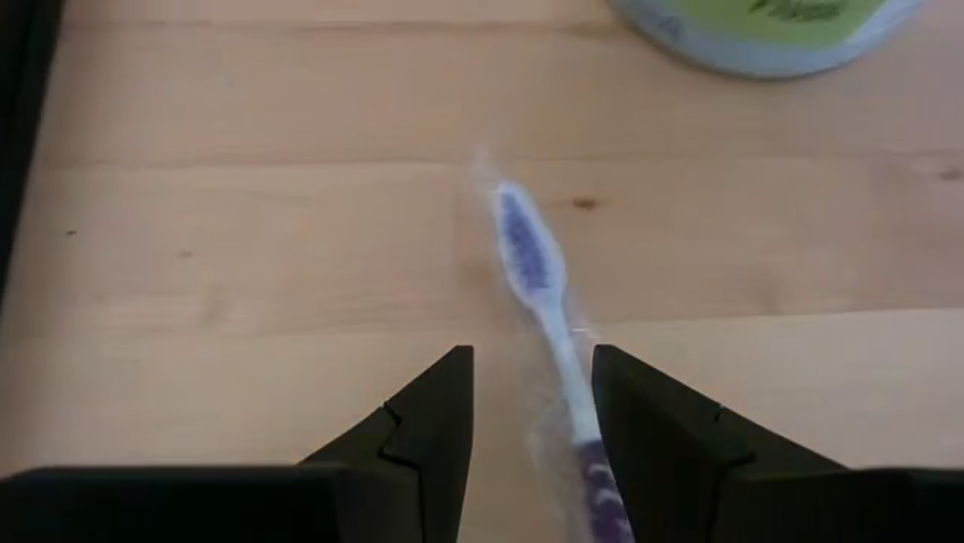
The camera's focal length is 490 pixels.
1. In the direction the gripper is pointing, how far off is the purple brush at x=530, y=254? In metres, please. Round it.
0.02 m.
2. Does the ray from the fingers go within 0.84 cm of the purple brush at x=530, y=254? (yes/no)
No.
